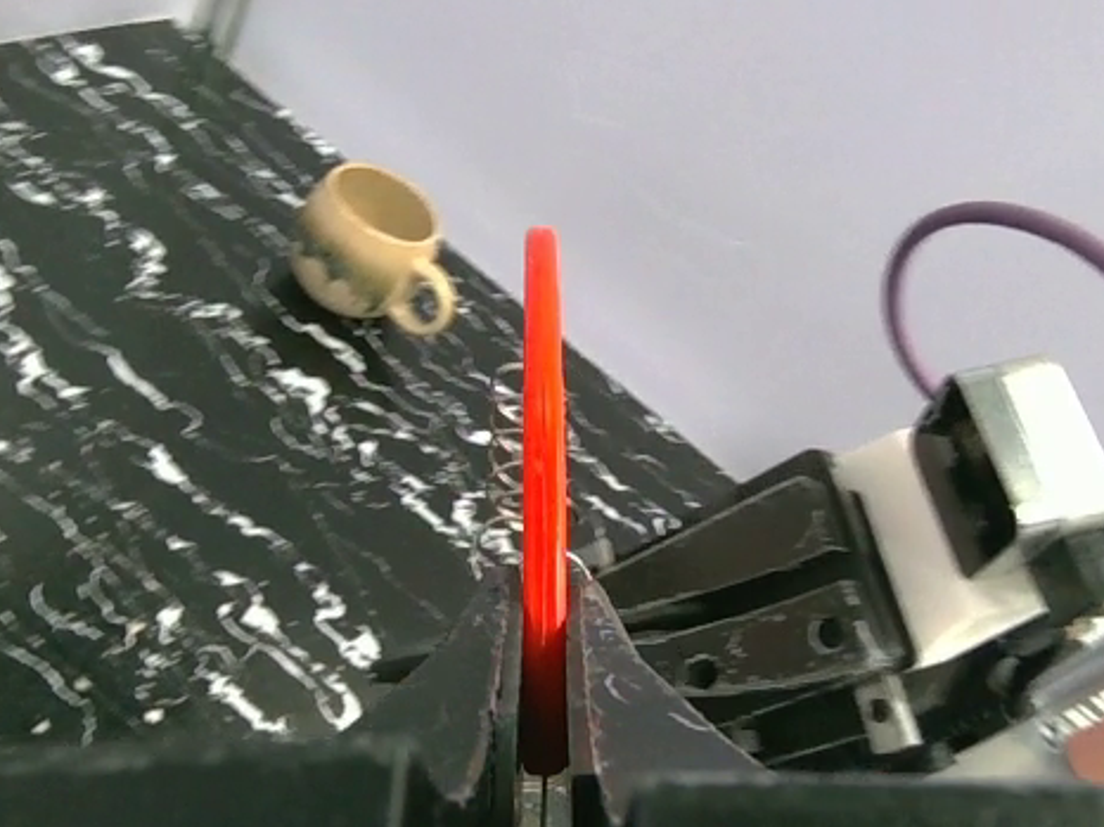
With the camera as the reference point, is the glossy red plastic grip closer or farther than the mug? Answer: closer
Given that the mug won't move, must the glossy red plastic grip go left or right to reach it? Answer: left
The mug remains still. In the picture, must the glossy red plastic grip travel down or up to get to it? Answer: up
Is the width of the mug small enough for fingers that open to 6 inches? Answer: yes
